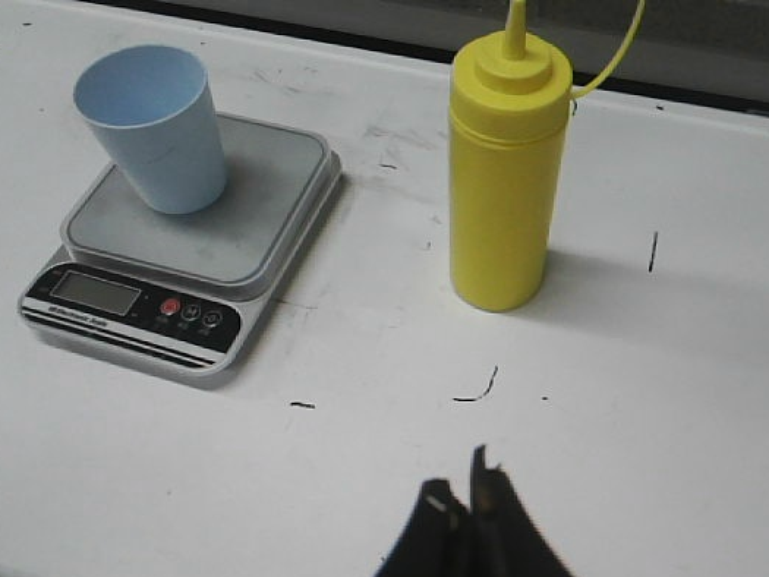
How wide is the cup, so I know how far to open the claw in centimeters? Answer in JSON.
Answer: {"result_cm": 6.9}
